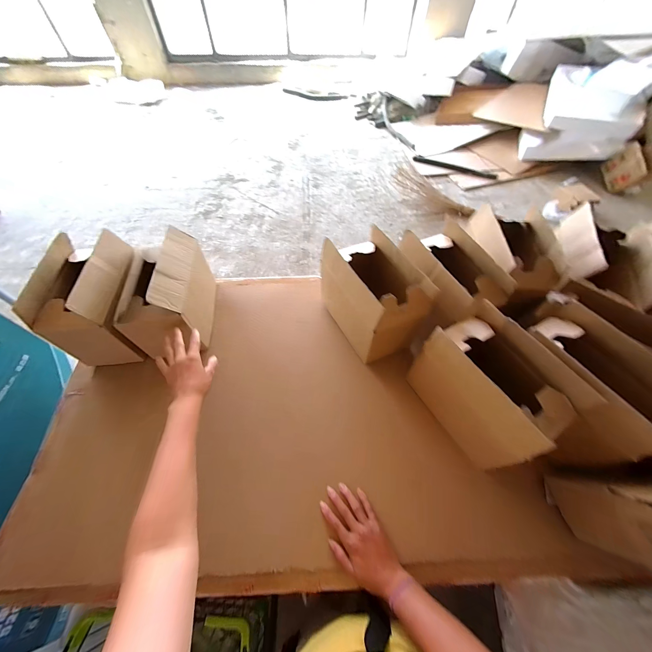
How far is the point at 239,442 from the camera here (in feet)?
2.219

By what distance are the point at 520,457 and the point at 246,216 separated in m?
2.233

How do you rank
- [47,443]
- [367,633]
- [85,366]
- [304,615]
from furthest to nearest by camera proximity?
[304,615] → [85,366] → [47,443] → [367,633]

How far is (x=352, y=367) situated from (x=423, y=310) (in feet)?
0.873

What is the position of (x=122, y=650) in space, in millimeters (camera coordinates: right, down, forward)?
(-173, 276, 233)

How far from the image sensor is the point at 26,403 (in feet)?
2.559

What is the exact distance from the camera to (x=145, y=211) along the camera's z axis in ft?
7.106

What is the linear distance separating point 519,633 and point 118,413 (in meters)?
1.083

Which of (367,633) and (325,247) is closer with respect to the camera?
(367,633)

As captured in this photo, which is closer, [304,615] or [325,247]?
[325,247]

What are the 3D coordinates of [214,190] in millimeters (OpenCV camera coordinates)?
(-952, -1160, 2344)

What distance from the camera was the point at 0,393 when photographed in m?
0.719

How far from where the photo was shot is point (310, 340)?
2.474 feet

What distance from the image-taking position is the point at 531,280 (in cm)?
58.5

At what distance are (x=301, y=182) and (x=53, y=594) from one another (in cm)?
259.4

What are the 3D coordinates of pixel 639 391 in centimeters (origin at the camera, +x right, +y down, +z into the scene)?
(51.0, 10.6, 44.6)

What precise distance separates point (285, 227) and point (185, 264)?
1.611 metres

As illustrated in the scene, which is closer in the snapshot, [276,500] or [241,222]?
[276,500]

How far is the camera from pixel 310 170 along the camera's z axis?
98.10 inches

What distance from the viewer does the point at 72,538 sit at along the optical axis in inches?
19.84

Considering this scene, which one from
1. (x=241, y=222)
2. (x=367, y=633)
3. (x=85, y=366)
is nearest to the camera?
(x=367, y=633)

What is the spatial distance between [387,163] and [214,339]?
2.482 m

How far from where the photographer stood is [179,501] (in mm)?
351
